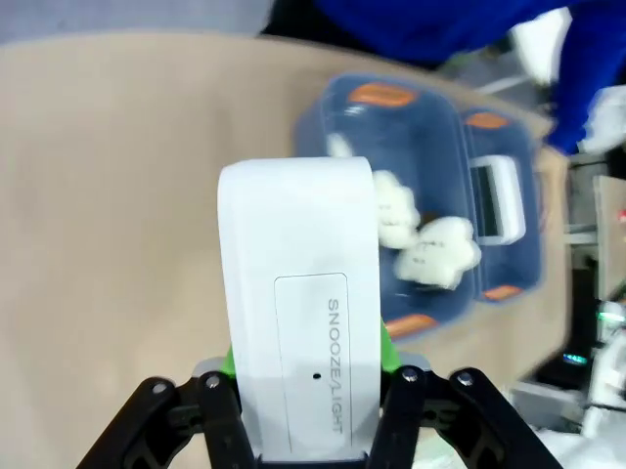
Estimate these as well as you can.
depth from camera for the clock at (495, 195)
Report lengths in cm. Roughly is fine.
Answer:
Its depth is about 47 cm.
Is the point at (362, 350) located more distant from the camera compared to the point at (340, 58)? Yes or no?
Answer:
No.
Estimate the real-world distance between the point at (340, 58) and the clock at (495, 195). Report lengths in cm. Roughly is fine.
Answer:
About 30 cm apart.
